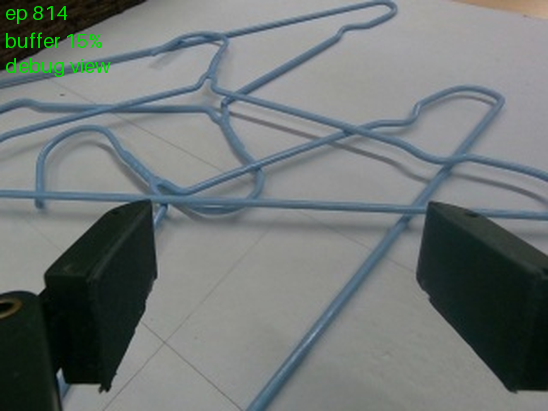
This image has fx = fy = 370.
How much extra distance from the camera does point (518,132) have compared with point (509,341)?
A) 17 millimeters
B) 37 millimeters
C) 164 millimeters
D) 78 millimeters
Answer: C
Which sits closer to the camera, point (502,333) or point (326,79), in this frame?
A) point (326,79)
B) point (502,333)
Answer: B
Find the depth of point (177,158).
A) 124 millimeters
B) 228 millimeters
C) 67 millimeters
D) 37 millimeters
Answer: B
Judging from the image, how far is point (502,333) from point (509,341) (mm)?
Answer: 2 millimeters
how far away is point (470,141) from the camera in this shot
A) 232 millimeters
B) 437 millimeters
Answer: A
